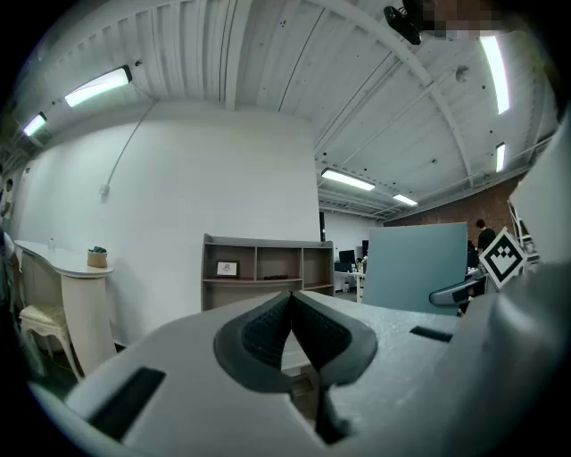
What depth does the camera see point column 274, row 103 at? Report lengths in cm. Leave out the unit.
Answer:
120.1
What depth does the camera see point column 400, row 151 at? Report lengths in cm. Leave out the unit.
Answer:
173.0
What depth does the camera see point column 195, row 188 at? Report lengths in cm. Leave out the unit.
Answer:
85.3
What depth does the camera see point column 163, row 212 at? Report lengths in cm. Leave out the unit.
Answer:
74.2
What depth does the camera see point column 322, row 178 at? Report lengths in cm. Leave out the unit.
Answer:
255.4
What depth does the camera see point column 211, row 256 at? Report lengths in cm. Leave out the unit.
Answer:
79.8
